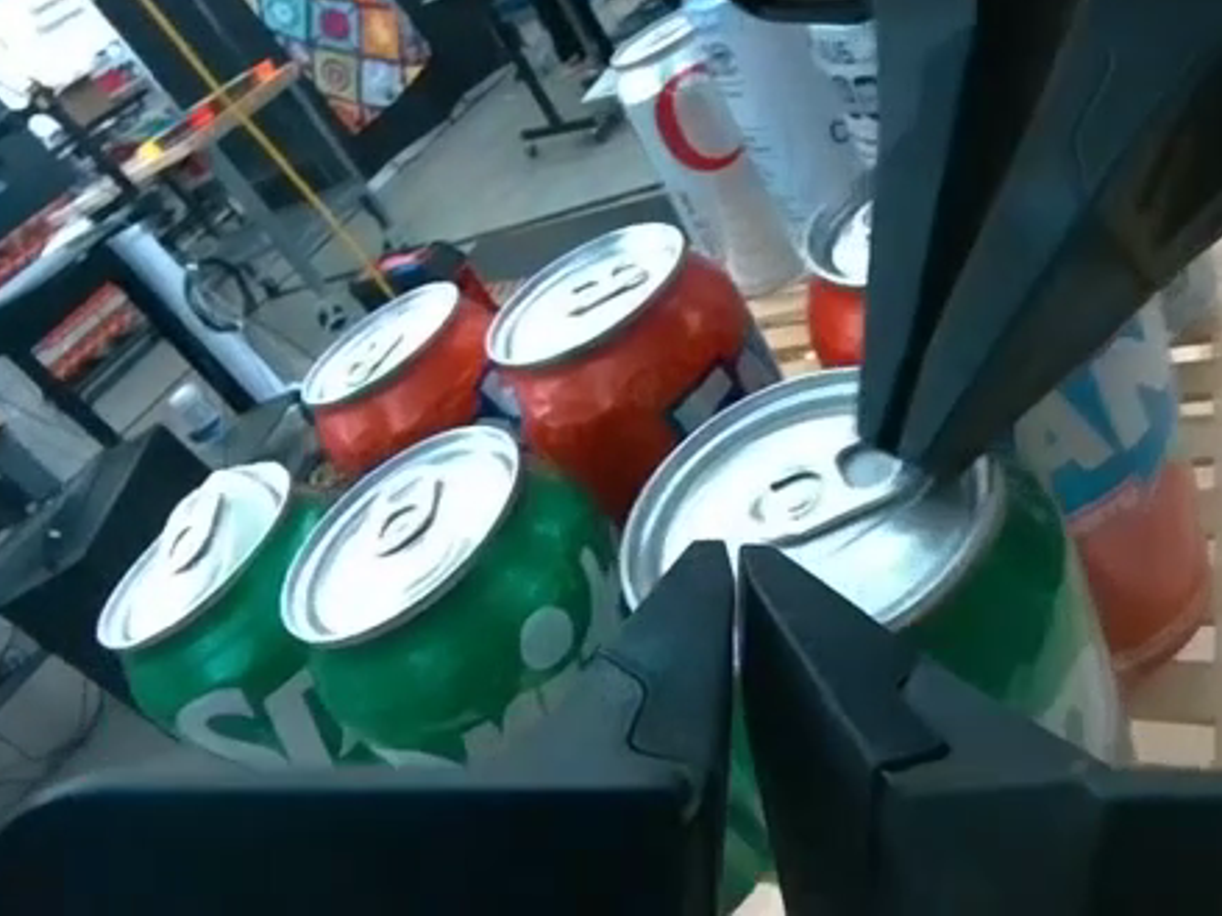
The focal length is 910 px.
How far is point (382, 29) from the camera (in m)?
5.041
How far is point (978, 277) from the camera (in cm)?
10.5
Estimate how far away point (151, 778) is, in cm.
3.4
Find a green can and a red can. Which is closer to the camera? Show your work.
Green can: pixel (455, 577), depth ≈ 15.2 cm
Red can: pixel (399, 385), depth ≈ 24.1 cm
Comparison: 15.2 < 24.1
Closer: green can
